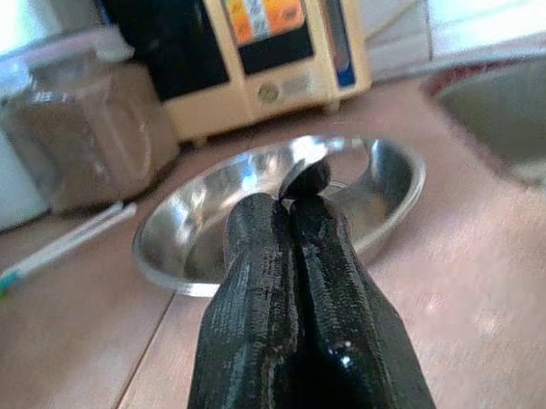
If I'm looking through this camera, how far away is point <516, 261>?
around 16.5cm
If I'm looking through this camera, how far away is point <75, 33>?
around 31.3cm
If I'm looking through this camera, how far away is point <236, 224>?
around 9.0cm
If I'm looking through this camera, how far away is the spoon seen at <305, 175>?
around 10.1cm
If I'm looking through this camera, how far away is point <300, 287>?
around 6.9cm
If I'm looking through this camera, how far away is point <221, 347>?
around 5.7cm
